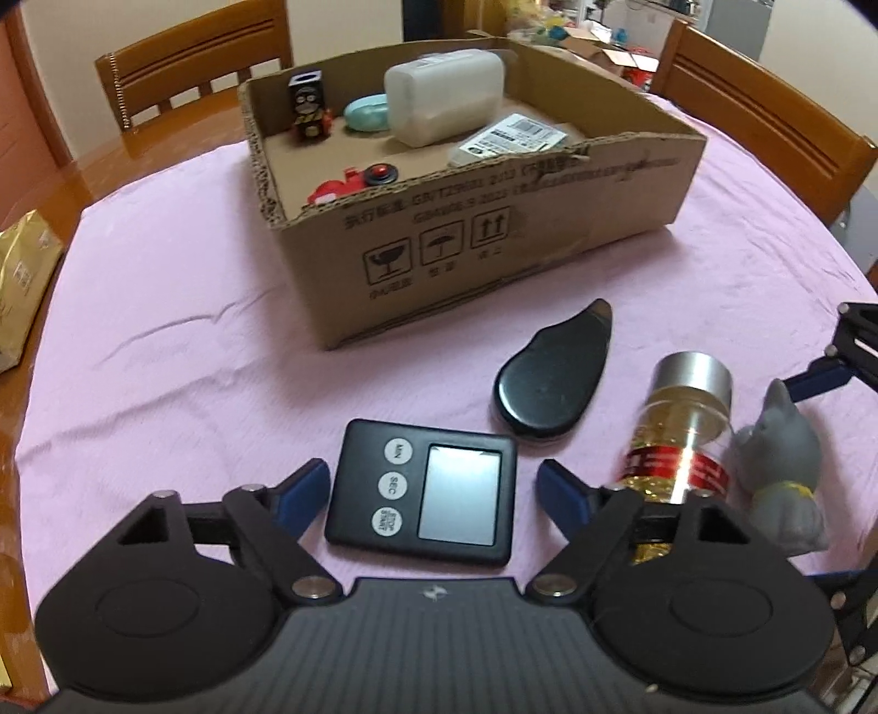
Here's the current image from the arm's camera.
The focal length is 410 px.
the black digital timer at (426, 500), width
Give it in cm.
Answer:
6.7 cm
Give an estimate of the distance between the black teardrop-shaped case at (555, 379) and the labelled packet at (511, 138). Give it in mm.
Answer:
181 mm
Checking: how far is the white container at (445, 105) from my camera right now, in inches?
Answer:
9.5 in
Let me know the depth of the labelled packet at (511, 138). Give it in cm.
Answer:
24.3 cm
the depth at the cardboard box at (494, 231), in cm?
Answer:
17.2 cm
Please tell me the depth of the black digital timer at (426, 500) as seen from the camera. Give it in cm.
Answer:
14.3 cm
